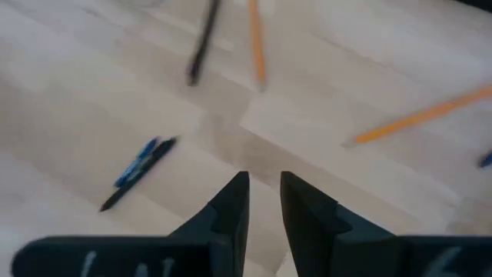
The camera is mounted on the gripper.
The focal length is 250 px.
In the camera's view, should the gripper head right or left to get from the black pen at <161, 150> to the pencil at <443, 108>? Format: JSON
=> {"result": "right"}
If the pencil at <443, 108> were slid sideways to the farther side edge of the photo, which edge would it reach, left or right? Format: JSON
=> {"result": "left"}
